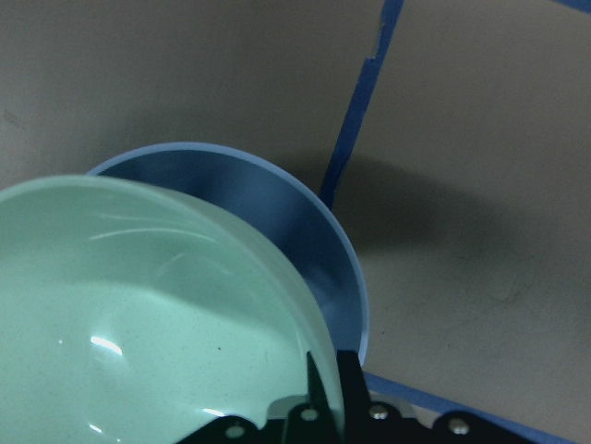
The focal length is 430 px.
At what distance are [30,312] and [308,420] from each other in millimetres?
134

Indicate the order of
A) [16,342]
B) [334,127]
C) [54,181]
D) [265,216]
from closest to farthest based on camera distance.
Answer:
[54,181], [16,342], [265,216], [334,127]

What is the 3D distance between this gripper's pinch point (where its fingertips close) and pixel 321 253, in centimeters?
6.8

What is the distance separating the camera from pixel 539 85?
0.783 ft

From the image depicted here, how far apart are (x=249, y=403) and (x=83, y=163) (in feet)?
0.544

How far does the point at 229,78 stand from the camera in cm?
24.3

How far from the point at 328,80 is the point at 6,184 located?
0.199 meters

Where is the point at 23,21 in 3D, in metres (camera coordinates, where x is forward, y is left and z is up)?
(0.241, 0.156, 0.115)

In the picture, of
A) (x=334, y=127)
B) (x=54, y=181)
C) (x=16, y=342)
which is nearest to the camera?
(x=54, y=181)

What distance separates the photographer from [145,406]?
0.198m

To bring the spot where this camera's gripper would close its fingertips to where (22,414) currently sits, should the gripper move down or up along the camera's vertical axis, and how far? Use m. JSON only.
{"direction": "down", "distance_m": 0.022}

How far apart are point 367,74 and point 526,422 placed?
23.2 cm

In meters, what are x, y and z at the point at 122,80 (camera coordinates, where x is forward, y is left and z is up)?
(0.244, 0.100, 0.081)

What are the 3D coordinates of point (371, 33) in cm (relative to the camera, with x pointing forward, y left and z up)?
(23.8, -4.1, 10.5)

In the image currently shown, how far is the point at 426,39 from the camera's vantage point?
0.778 ft

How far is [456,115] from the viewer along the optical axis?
0.794 ft

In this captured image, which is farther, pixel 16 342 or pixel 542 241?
pixel 542 241

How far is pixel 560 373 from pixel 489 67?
187 millimetres

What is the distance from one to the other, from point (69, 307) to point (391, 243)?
17.0cm

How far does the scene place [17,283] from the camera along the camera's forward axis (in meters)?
0.173

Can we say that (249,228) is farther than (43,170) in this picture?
No

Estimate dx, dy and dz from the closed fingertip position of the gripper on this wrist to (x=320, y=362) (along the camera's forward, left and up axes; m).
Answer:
(-0.016, 0.005, 0.011)

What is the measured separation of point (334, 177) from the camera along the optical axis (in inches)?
9.77

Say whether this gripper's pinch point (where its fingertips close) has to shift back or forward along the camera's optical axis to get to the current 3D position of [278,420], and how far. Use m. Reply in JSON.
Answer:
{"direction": "back", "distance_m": 0.042}

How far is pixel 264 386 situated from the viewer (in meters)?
0.193

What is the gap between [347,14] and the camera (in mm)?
237

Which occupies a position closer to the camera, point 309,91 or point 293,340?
point 293,340
